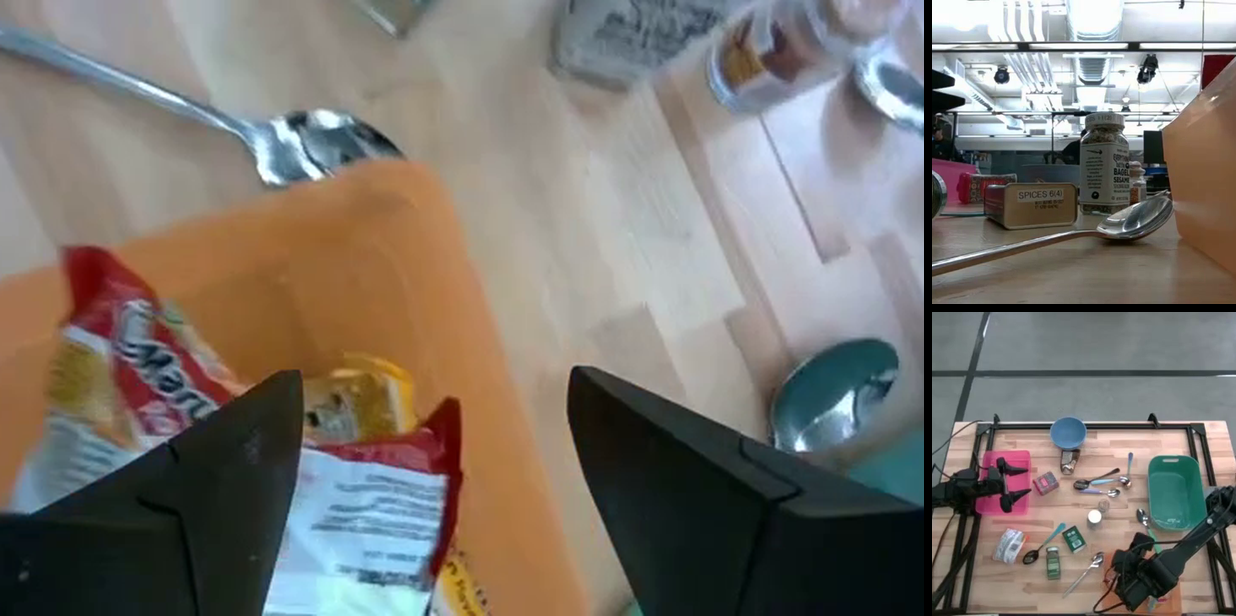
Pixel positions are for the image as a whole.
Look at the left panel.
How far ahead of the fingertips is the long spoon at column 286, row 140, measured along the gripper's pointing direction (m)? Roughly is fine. About 0.12 m along the axis.
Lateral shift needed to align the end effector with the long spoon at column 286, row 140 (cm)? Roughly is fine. 5 cm left.
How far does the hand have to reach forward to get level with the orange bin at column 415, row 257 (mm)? It's 119 mm.
